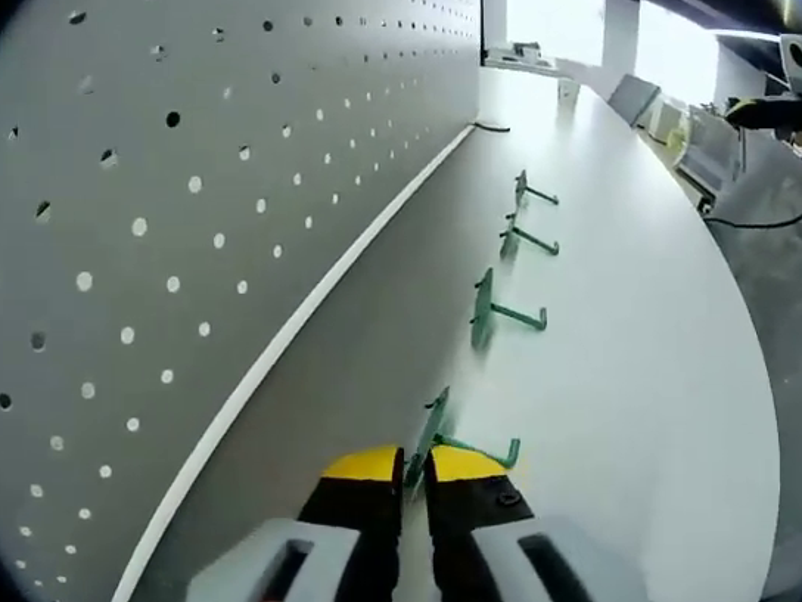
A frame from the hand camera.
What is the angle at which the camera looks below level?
47 degrees
